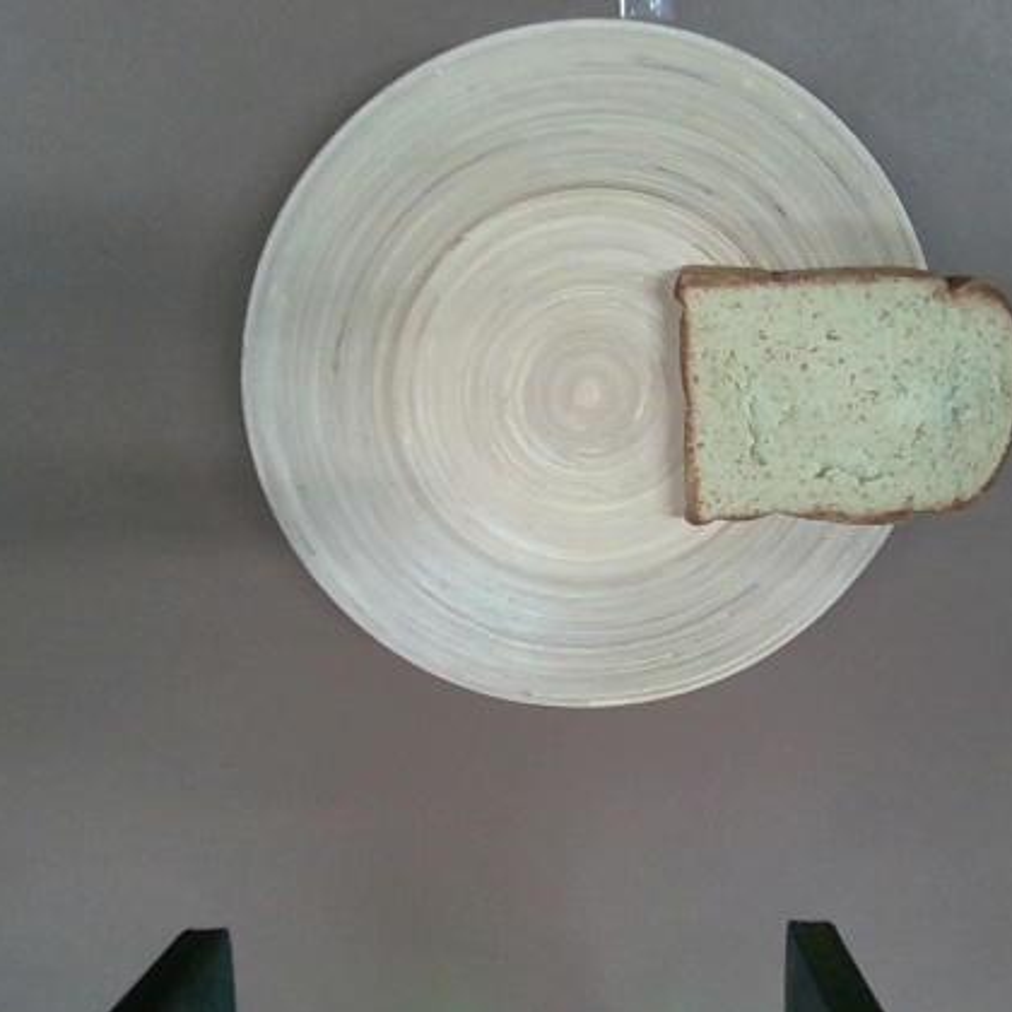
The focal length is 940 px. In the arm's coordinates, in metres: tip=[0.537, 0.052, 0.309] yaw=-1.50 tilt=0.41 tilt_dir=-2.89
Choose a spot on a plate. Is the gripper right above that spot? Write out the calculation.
Plate: pixel (466, 398)
Where the gripper would land: (495, 414)
Gap right in the picture ≈ -0.013 m
Gap up in the picture ≈ 0.008 m
Picture right, in the arm's axes = (cos(yaw), sin(yaw)) = (cos(-1.50), sin(-1.50)) = (0.071, -0.997)
Picture up, in the arm's axes = (-sin(yaw), cos(yaw)) = (0.997, 0.071)
Move = gap right · picture right + gap up · picture up = -0.013 · (0.071, -0.997) + 0.008 · (0.997, 0.071) = (0.007, 0.014) m
Target = tip + move = (0.537, 0.052) + (0.007, 0.014) = (0.544, 0.066) m
Distance to move = √(0.007² + 0.014²) = 0.016 m
Lined up (within 0.02 m)? 0.016 < 0.02, so yes
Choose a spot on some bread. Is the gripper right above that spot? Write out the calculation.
Bread: pixel (851, 396)
Where the gripper would land: (495, 414)
Gap right in the picture ≈ 0.153 m
Gap up in the picture ≈ 0.014 m
Picture right, in the arm's axes = (cos(yaw), sin(yaw)) = (cos(-1.50), sin(-1.50)) = (0.071, -0.997)
Picture up, in the arm's axes = (-sin(yaw), cos(yaw)) = (0.997, 0.071)
Move = gap right · picture right + gap up · picture up = 0.153 · (0.071, -0.997) + 0.014 · (0.997, 0.071) = (0.025, -0.152) m
Target = tip + move = (0.537, 0.052) + (0.025, -0.152) = (0.562, -0.100) m
Distance to move = √(0.025² + (-0.152)²) = 0.154 m
Lined up (within 0.02 m)? 0.154 ≥ 0.02, so no
